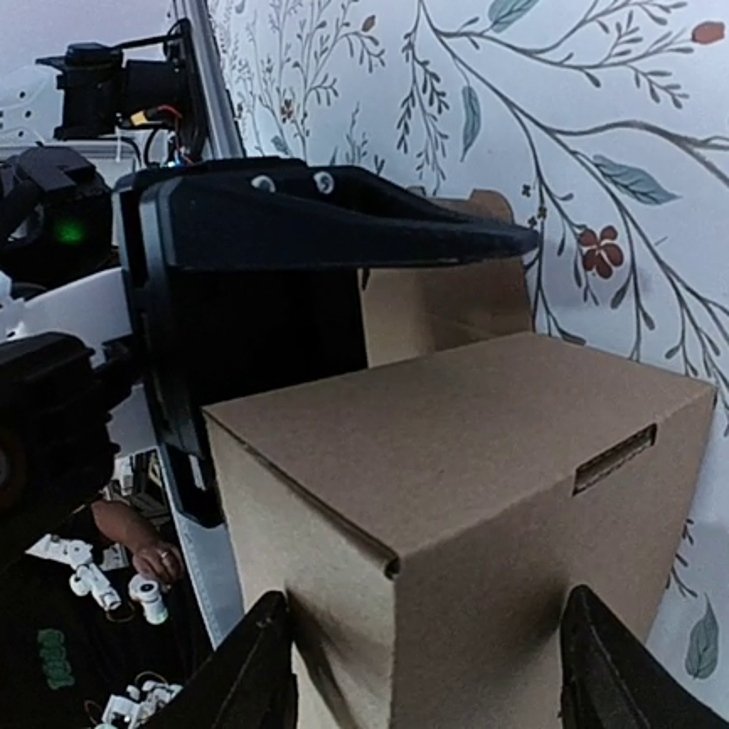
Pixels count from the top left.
### Would a gripper entering from the right border of the photo reach the green light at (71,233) sooner than one entering from the left border?
no

### If I slice the image with a vertical cut through the gripper, which piece, right or left, would contain the green light?
left

